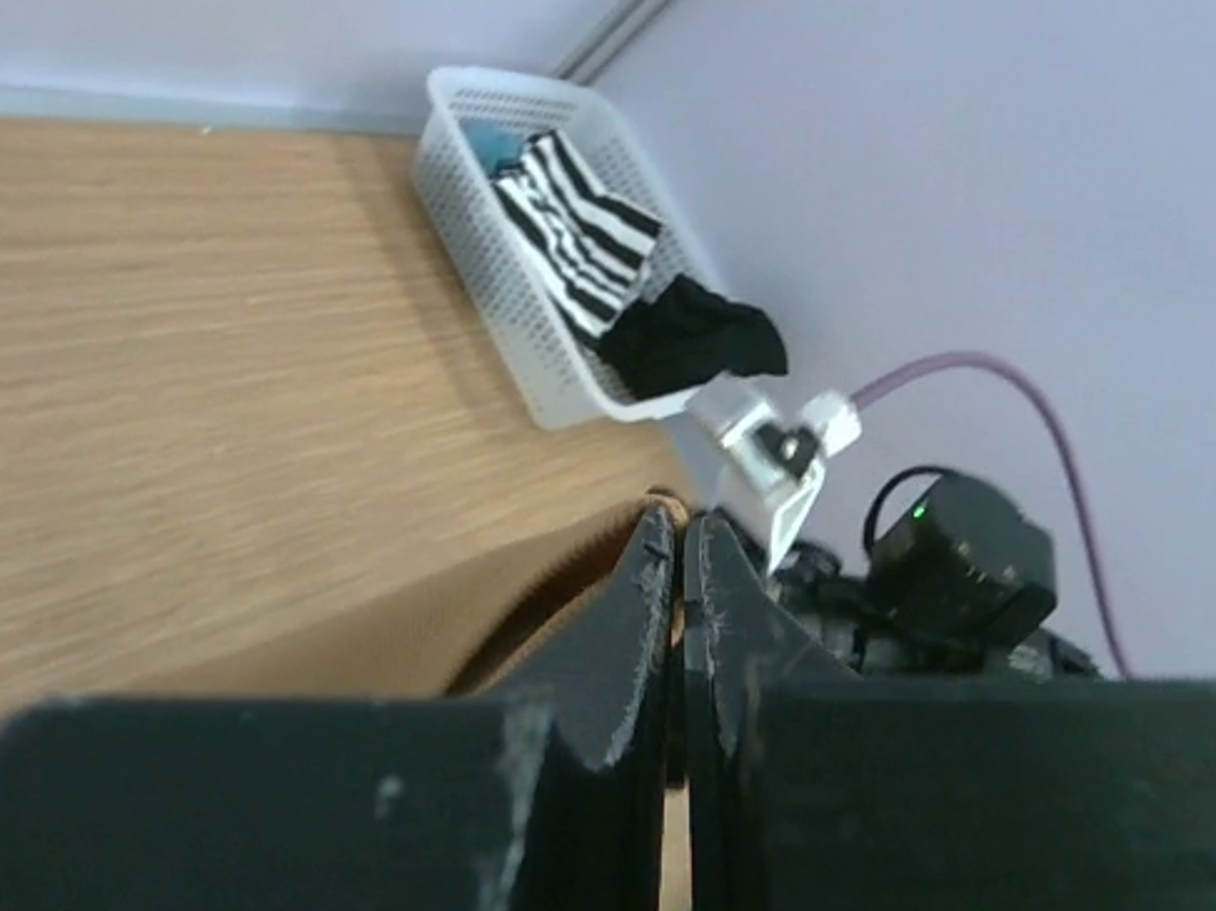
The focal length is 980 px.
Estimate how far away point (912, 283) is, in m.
0.878
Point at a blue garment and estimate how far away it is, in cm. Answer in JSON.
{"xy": [500, 153], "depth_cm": 90.3}
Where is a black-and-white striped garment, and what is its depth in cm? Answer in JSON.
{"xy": [590, 240], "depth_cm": 96.3}
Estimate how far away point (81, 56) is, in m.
0.670
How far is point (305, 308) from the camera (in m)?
0.740
